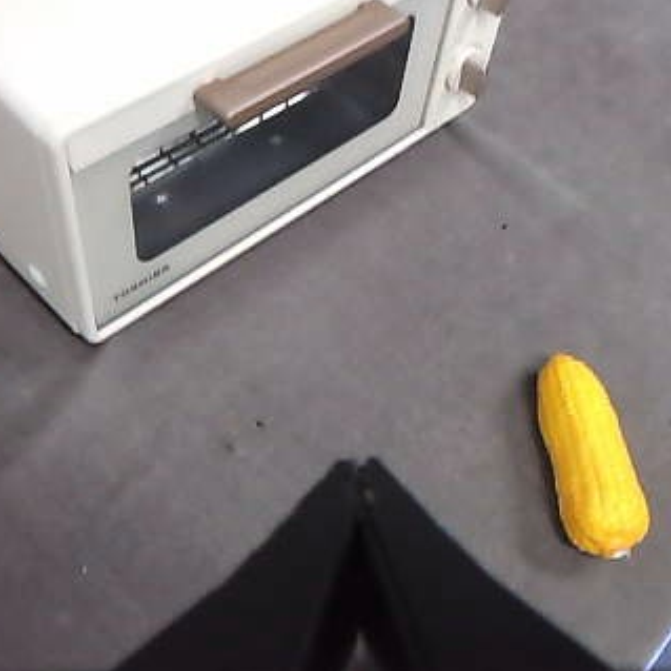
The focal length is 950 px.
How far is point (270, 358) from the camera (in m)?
0.610
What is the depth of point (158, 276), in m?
0.583
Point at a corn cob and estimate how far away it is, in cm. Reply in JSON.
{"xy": [590, 453], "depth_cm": 55.4}
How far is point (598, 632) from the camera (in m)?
0.531
